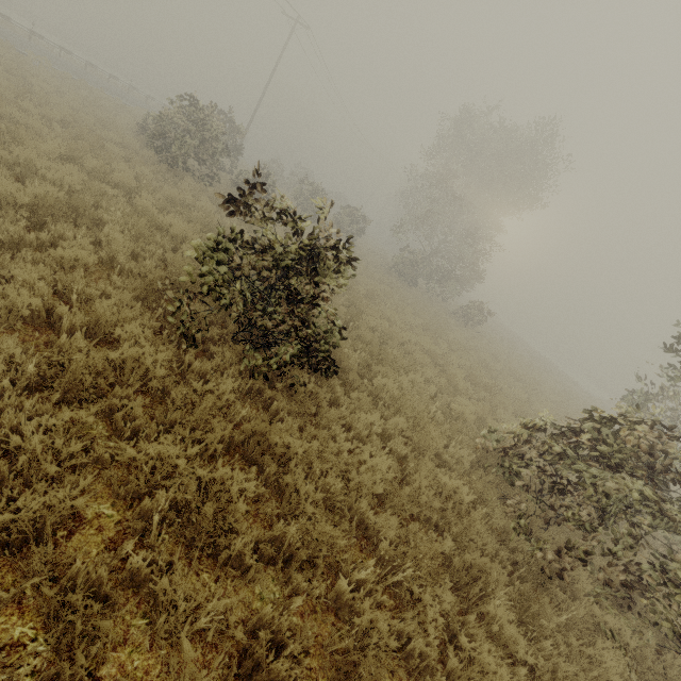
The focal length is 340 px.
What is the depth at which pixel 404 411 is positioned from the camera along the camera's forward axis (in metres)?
6.96

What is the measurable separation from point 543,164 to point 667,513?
83.2 feet

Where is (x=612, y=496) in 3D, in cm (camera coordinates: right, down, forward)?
(375, 215, 470)

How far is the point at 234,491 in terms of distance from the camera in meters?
3.25

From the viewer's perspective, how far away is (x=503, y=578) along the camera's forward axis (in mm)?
4250

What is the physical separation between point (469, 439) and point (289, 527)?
5.80m

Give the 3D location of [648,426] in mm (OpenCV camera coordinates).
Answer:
(4951, 1377, 5473)

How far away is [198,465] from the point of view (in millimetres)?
3559

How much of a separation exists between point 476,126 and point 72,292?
27.4 metres

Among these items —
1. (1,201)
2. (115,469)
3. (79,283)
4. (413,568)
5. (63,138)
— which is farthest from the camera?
(63,138)

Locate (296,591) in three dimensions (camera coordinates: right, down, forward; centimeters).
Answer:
(-43, 244, 332)

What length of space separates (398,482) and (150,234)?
277 inches

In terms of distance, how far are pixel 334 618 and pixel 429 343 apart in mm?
9931

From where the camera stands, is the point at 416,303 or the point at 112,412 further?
the point at 416,303

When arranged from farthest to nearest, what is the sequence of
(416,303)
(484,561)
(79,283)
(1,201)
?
(416,303) → (1,201) → (79,283) → (484,561)

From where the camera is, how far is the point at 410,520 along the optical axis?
5062 millimetres

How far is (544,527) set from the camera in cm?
663

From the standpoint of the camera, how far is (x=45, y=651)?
2164 millimetres

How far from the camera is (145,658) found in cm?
241

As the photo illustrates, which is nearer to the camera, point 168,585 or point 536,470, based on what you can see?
point 168,585

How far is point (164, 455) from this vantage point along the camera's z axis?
10.2 feet

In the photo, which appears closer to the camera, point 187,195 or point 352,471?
point 352,471
